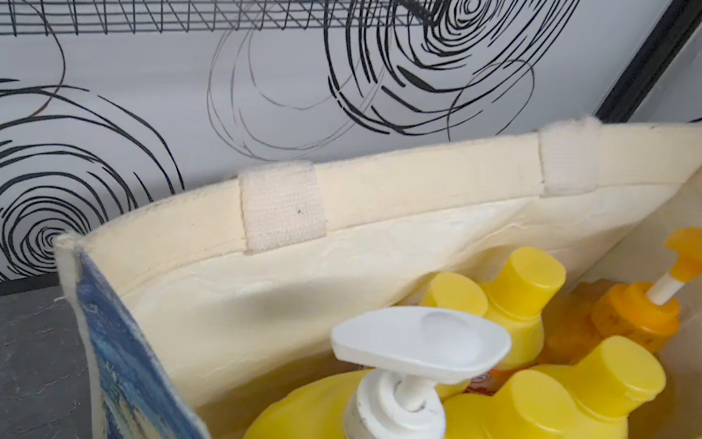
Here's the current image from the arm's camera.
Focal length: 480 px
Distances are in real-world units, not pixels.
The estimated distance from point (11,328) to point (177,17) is 31.7cm.
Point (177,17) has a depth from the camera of 41.4cm.
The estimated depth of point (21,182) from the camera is 41.6cm.
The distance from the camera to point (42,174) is 42.5cm.
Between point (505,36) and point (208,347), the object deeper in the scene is point (505,36).
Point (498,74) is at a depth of 66.5cm.
